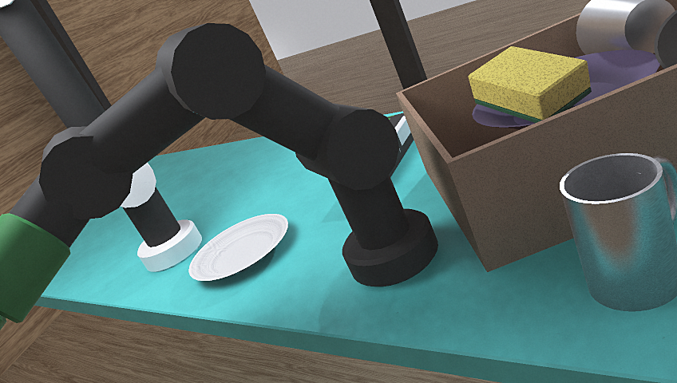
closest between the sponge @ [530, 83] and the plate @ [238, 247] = The sponge
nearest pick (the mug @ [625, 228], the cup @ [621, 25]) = The mug
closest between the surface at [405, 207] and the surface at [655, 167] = The surface at [655, 167]
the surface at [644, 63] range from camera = 56.9 cm
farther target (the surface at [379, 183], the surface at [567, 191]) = The surface at [379, 183]
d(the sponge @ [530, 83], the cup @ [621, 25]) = 13.8 cm
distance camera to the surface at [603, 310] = 43.0 cm
